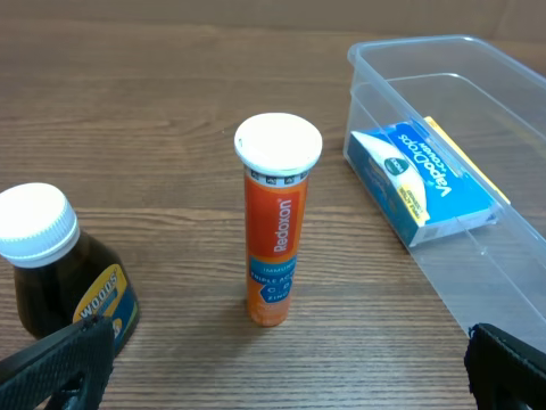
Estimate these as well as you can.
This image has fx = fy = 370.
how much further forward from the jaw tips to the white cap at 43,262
4.7 cm

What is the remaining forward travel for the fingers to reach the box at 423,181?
17.1 cm

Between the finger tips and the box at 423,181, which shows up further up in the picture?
the box at 423,181

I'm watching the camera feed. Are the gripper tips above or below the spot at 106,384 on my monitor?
above

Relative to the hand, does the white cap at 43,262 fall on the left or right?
left

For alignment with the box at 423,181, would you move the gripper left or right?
right

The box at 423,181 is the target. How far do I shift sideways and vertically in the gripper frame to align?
right 9.6 cm, down 2.7 cm

